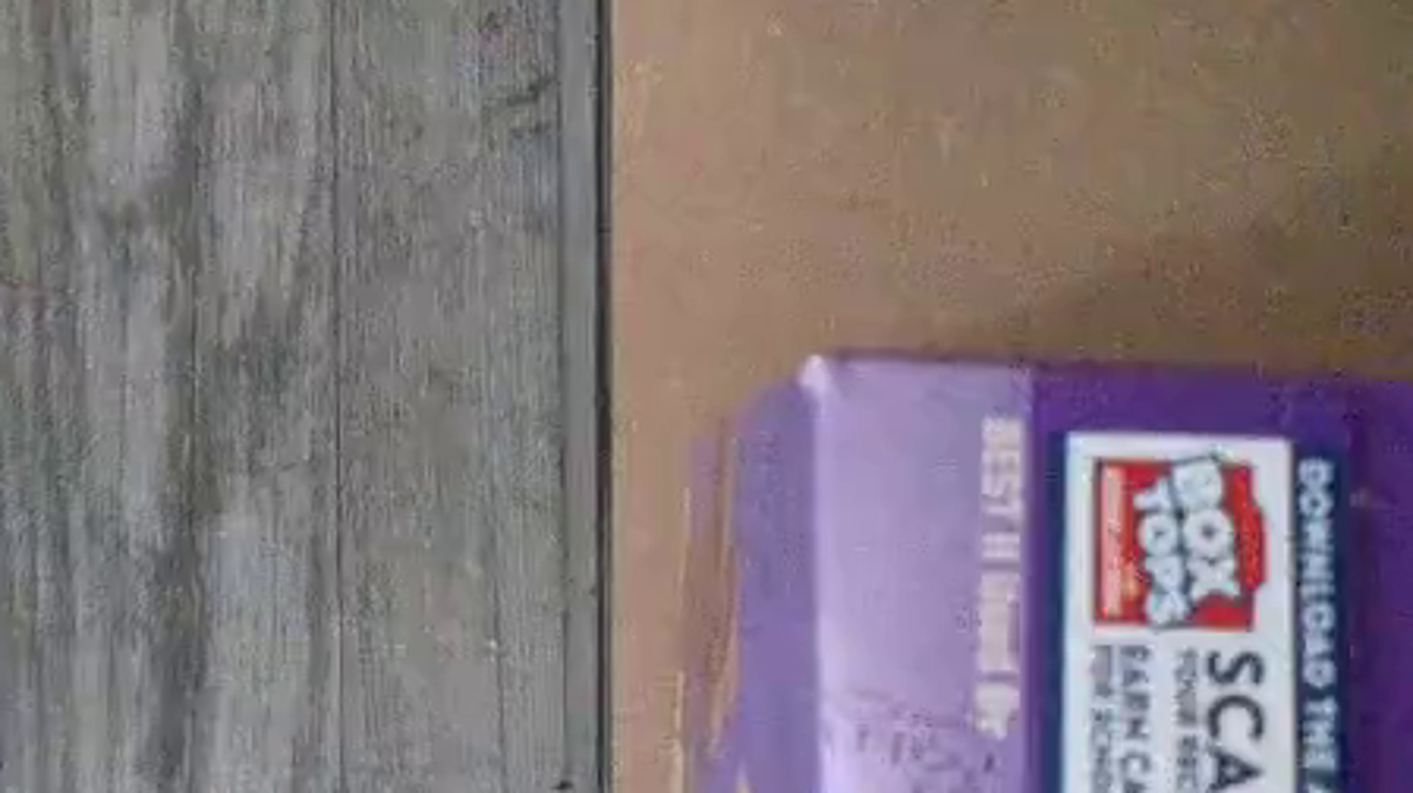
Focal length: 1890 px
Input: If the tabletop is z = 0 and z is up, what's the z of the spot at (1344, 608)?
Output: 7.9 inches.
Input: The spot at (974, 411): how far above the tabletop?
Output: 7.8 inches.
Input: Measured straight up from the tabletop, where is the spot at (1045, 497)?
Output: 7.9 inches.
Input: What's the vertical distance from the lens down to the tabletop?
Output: 12.7 inches.
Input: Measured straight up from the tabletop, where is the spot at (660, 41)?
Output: 0.0 inches.
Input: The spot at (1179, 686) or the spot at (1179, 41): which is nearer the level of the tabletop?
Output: The spot at (1179, 41).
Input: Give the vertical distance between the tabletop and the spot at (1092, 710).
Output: 7.9 inches.
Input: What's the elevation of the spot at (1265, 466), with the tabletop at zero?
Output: 7.9 inches.
